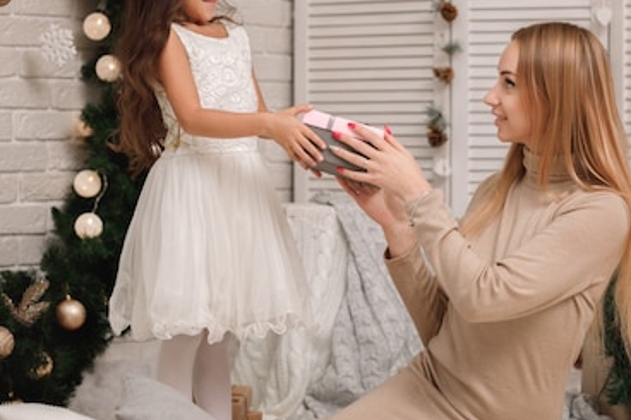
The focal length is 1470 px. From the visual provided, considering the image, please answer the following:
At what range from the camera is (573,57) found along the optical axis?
2882 millimetres

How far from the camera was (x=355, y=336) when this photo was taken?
4.09 m

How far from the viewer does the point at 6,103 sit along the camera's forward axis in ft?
13.2

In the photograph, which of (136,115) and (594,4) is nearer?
(136,115)

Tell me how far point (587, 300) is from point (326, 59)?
220 centimetres

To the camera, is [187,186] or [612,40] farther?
[612,40]

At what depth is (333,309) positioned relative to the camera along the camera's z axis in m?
4.12

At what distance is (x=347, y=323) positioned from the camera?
411cm

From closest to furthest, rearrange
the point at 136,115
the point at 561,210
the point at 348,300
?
the point at 561,210 < the point at 136,115 < the point at 348,300

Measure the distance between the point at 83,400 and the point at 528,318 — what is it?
158 centimetres

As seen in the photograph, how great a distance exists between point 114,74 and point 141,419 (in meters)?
2.00

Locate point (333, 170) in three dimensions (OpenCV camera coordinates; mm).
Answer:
(36, -79, 2940)

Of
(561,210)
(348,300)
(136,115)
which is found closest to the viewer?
(561,210)

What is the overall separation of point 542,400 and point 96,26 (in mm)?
1778

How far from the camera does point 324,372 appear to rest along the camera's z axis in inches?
160

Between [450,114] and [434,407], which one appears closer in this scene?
[434,407]

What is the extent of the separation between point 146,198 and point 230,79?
0.33 m

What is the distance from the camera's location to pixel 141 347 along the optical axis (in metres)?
4.33

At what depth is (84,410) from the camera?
395cm

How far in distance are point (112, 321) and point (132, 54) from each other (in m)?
0.62

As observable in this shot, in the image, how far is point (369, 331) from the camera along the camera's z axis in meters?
4.08

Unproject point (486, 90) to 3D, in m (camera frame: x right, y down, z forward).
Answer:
(0.55, -0.39, 4.74)

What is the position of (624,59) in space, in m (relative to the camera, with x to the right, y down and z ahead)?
(0.97, -0.47, 4.60)
